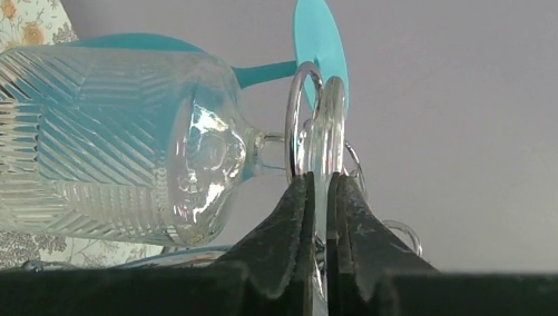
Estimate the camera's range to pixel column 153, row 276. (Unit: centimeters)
3.5

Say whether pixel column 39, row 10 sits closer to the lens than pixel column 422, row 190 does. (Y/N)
Y

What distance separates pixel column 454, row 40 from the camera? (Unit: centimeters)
57.4

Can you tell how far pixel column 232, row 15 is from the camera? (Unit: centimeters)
59.8

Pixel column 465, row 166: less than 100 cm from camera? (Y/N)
Y

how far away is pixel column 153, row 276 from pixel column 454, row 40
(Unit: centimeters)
60.6

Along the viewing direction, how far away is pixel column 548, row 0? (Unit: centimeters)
52.6

